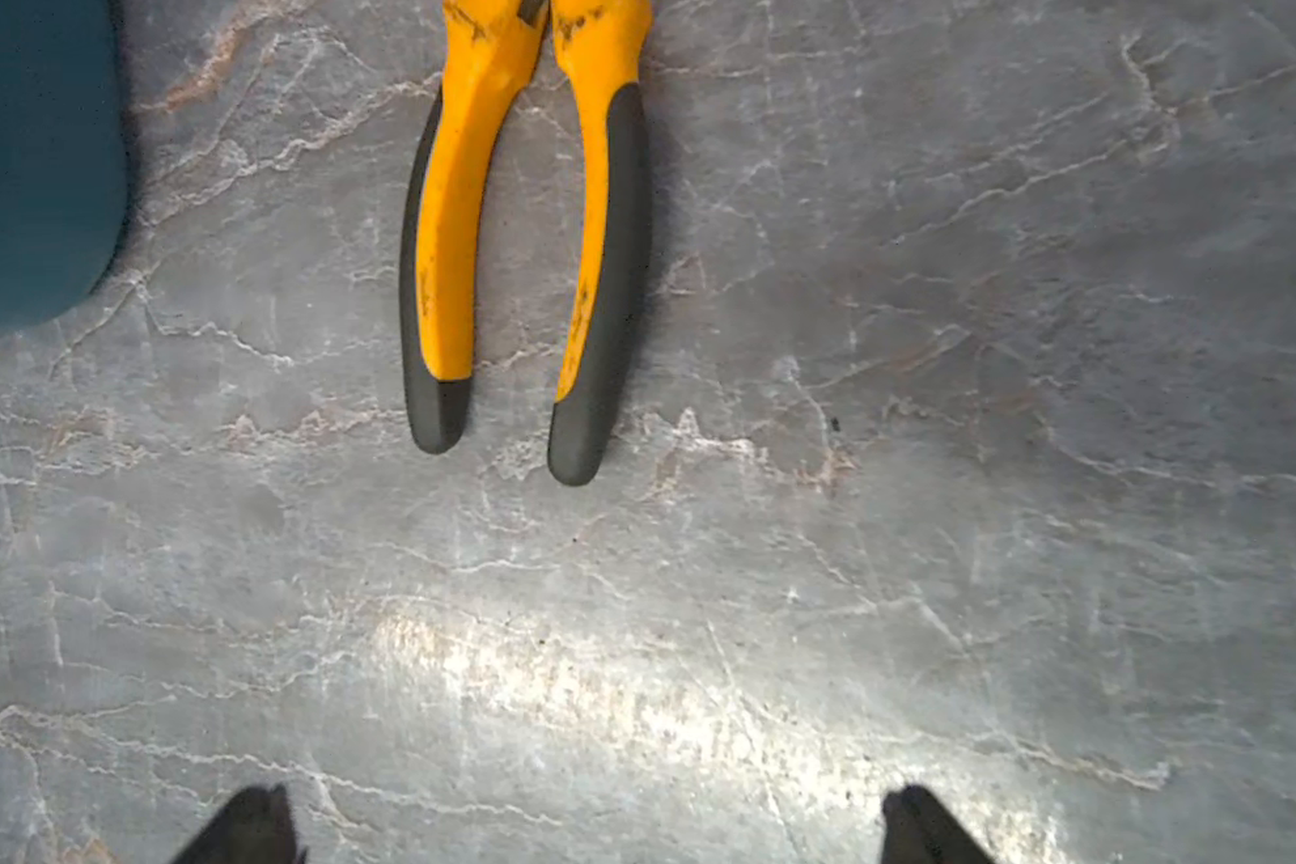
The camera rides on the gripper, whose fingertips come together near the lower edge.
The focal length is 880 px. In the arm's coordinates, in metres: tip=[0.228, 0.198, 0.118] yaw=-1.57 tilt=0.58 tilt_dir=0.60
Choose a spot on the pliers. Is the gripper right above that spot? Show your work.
Pliers: pixel (500, 3)
Going straight down, the gripper lands at: (745, 593)
Offset right in the picture: about -0.051 m
Offset up in the picture: about 0.122 m
Picture right, in the arm's axes = (cos(yaw), sin(yaw)) = (cos(-1.57), sin(-1.57)) = (0.001, -1.000)
Picture up, in the arm's axes = (-sin(yaw), cos(yaw)) = (1.000, 0.001)
Move = offset right * picture right + offset up * picture up = -0.051 * (0.001, -1.000) + 0.122 * (1.000, 0.001) = (0.122, 0.051) m
New position = tip + move = (0.228, 0.198) + (0.122, 0.051) = (0.350, 0.249) m
Length of the move = sqrt(0.122^2 + 0.051^2) = 0.132 m
Lined up (within 0.02 m)? 0.132 >= 0.02, so no
